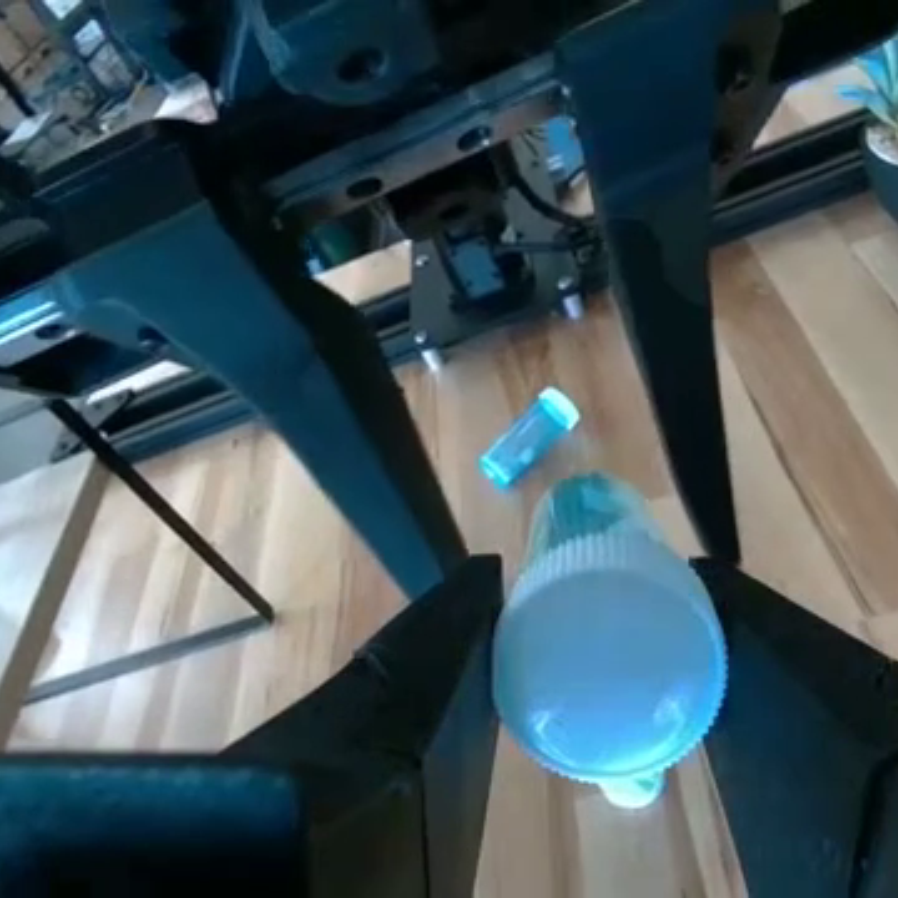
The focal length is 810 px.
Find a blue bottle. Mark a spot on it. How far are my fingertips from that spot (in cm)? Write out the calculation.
Where the fingertips would meet: at (609, 597), depth ≈ 11.0 cm
Blue bottle: at (520, 447), depth ≈ 46.3 cm
Ahead = object depth - fingertip depth = 46.3 - 11.0 = 35.3 cm
Right of the fingertips ≈ -1.8 cm
Down from the fingertips ≈ -2.4 cm
Total distance = √(ahead² + right² + down²) = √(35.3² + (-1.8)² + (-2.4)²) = 35.4 cm
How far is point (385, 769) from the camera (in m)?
0.054
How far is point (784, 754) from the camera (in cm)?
7.5
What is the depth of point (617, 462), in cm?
44.9
